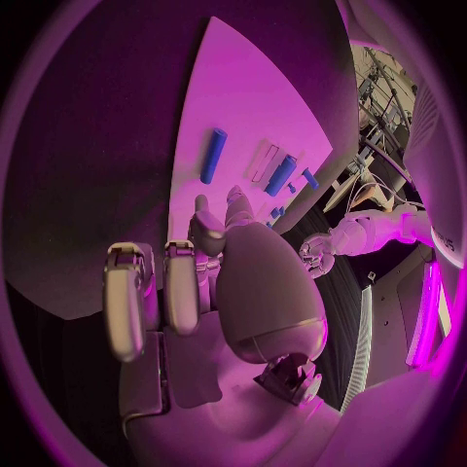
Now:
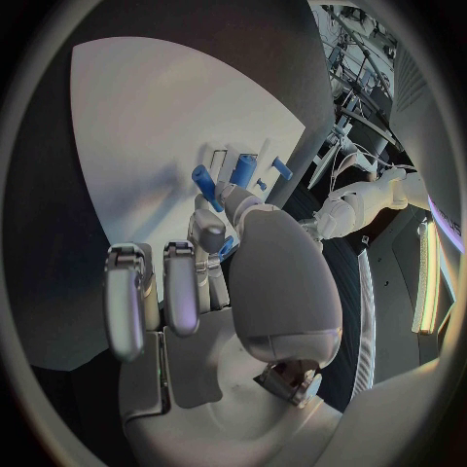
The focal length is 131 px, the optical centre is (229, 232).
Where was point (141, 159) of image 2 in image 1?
[224, 128]
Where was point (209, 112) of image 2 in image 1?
[274, 115]
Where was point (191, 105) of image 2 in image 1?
[265, 105]
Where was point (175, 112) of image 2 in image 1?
[255, 105]
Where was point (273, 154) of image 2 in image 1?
[305, 164]
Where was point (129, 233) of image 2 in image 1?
[189, 186]
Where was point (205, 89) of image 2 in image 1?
[276, 97]
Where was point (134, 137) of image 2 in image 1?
[226, 109]
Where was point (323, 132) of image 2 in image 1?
[346, 158]
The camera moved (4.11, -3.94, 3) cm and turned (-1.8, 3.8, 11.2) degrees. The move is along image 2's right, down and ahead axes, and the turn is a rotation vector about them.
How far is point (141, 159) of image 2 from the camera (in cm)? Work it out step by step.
Same point in image 1: (224, 128)
Lens distortion: too large to triangulate
Depth by eye ≈ 8.6 cm
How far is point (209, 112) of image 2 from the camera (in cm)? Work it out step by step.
Same point in image 1: (274, 115)
Lens distortion: too large to triangulate
Depth by eye ≈ 10.1 cm
